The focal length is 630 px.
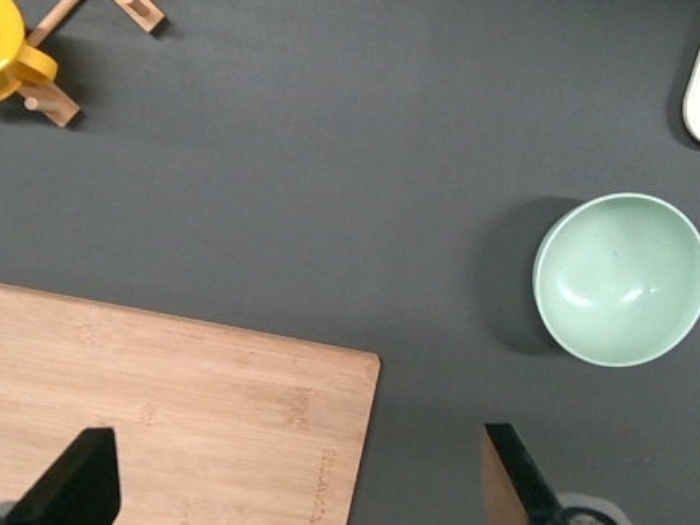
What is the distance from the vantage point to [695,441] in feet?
1.848

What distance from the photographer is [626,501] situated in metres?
0.570

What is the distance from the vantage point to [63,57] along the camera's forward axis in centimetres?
48.3

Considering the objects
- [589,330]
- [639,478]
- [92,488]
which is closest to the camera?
[92,488]

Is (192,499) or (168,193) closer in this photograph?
(168,193)

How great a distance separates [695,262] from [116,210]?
460mm

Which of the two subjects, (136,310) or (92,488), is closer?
(92,488)

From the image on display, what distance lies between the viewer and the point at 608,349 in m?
0.505

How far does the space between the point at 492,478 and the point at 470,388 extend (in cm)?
41.1

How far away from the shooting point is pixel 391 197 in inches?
20.26

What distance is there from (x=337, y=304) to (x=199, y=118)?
189 millimetres

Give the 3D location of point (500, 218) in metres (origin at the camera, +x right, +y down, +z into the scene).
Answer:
(0.126, -0.037, 0.522)

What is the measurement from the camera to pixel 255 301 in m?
0.523

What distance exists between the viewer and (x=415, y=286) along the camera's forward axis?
1.732 feet

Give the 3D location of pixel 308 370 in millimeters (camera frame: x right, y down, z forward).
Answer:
(-34, 88, 521)

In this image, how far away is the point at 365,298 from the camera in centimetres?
52.7

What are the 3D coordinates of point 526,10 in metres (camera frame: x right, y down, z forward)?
(0.142, -0.203, 0.494)

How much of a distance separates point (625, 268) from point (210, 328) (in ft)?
1.135

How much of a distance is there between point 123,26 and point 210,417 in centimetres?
32.4

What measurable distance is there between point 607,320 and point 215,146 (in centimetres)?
35.2

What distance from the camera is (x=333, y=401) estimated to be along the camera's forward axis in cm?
52.5

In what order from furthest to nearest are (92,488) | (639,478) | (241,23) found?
(639,478) → (241,23) → (92,488)

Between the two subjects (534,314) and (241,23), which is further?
(534,314)
